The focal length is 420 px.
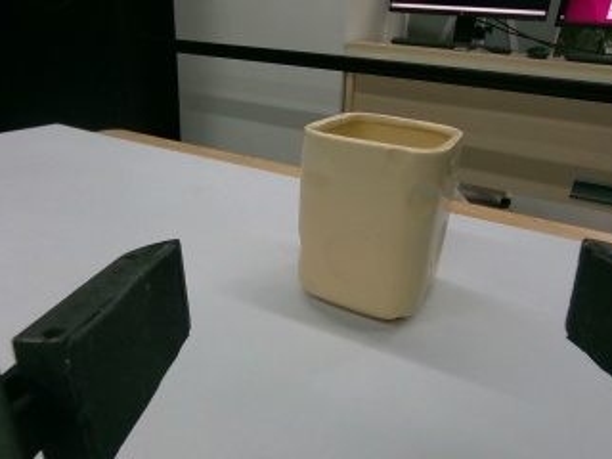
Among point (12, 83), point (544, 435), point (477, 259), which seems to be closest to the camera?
point (544, 435)

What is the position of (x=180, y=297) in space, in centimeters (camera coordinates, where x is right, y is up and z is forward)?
(-2.6, -1.4, 9.0)

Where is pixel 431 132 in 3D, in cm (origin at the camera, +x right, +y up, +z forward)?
(8.2, 6.3, 26.4)

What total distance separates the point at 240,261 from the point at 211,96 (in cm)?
160.7

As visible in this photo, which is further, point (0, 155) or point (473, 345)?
point (0, 155)

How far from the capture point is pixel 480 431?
183 millimetres

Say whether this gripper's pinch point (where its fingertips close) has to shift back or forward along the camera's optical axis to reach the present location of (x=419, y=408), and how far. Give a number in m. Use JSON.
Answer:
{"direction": "forward", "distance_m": 0.084}

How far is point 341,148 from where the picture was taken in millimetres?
215

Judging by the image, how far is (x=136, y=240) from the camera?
34.1 centimetres

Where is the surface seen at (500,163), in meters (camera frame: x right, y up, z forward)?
(0.639, 0.217, 1.315)

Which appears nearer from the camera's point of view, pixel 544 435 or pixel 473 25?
pixel 544 435

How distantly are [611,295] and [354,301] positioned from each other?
0.177m

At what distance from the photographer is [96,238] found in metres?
0.341

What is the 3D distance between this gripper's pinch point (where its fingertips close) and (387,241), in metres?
0.114

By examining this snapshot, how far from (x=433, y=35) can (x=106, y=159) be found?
1.861 meters

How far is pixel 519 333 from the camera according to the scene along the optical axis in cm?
24.5

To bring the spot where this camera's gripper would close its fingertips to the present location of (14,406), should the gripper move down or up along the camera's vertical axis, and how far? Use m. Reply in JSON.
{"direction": "down", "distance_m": 0.017}

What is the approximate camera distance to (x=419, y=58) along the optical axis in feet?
3.865

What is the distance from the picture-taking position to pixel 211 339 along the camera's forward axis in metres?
0.237

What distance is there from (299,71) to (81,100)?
742 millimetres

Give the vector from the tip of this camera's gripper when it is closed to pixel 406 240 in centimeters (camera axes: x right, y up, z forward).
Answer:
(3.6, 0.1, 10.9)

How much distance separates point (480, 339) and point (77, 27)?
156.8cm

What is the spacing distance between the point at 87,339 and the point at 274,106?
1.663 metres

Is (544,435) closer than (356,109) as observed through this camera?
Yes

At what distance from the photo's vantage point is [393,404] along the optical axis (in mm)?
197

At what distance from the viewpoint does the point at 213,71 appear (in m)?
1.724

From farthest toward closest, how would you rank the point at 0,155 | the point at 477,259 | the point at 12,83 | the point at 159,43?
the point at 159,43 > the point at 12,83 > the point at 0,155 > the point at 477,259
